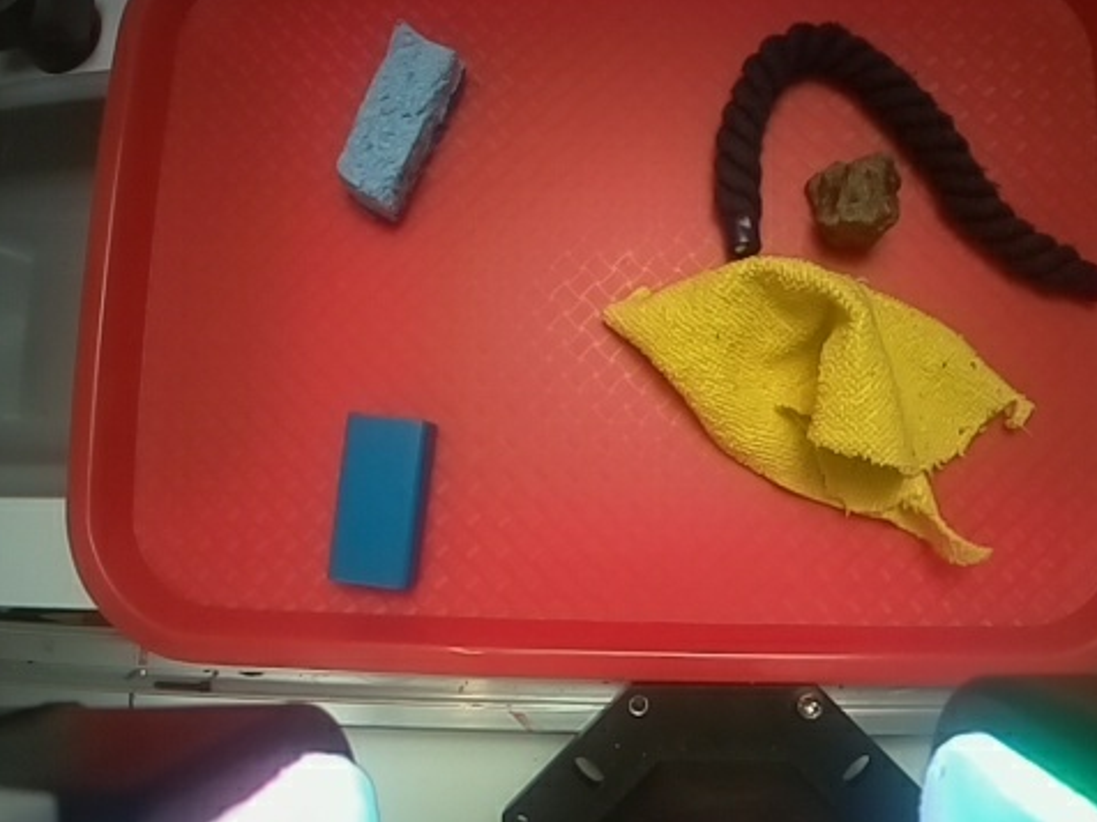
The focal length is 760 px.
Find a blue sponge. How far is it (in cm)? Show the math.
Position in the image: (409, 100)
Edges: (362, 202), (434, 45)
Apparent size = √((434 − 362)² + (202 − 45)²) = 173 px
Real size ≈ 6.7 cm
Depth = focal length × real size / apparent size = 760 × 6.7 / 173 = 29.4 cm
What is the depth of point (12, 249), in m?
0.293
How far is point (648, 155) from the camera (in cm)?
29.1
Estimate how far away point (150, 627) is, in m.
0.266
